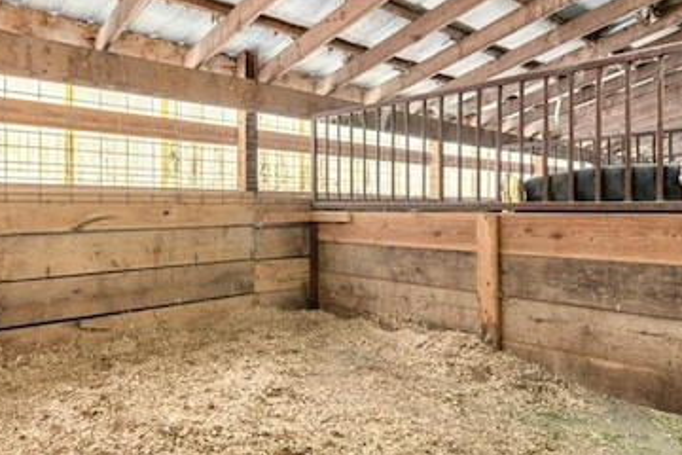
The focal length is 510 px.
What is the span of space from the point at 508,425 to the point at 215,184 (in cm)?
289

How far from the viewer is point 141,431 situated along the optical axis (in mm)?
1665

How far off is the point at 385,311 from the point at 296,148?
7.02 feet

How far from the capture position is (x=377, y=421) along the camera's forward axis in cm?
189

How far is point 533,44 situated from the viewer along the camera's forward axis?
4.47m

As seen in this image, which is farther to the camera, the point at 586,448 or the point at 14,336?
the point at 14,336

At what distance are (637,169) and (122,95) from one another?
3136 mm

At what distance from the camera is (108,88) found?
286cm

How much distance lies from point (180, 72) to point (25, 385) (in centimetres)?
205

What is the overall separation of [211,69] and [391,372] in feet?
7.93

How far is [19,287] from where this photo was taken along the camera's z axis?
2.33 m

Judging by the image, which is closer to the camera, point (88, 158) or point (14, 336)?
point (14, 336)

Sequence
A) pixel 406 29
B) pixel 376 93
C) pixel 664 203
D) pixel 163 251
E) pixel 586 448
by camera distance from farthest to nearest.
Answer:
pixel 376 93 > pixel 406 29 > pixel 163 251 > pixel 664 203 > pixel 586 448

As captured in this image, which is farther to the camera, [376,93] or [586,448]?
[376,93]

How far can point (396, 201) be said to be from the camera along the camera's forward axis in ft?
10.9

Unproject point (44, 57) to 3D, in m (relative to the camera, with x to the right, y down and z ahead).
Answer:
(-1.61, -0.92, 2.57)

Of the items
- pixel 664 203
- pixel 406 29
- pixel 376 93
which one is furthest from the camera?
pixel 376 93

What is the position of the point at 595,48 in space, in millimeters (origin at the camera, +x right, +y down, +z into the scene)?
(2232, -1603, 4935)

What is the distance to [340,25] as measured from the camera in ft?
10.4

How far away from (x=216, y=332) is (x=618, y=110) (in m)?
6.51

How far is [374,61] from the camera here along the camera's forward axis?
3795mm

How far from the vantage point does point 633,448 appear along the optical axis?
6.12ft

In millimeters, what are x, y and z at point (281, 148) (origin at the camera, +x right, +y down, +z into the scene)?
(-580, -725, 4679)
